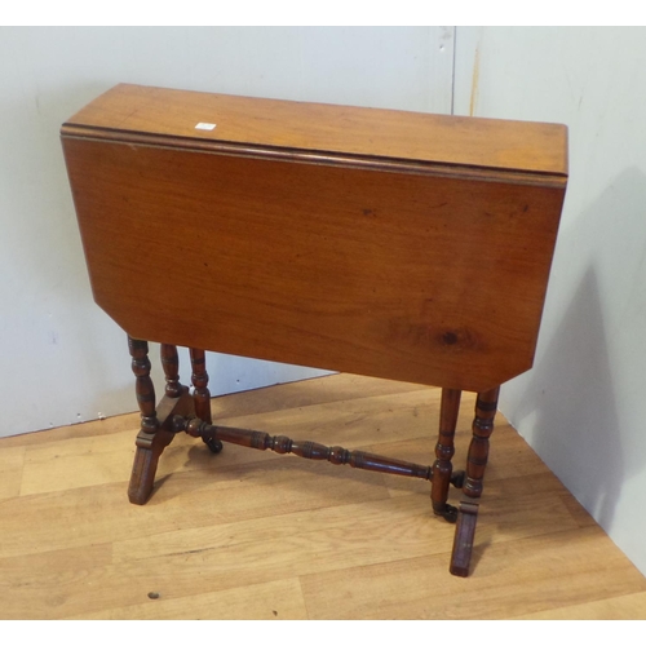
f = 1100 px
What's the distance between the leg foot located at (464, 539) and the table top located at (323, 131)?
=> ~2.3 feet
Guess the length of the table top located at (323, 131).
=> Best guess, 2.3 feet.
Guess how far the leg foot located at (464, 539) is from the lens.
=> Roughly 5.9 feet from the viewpoint.
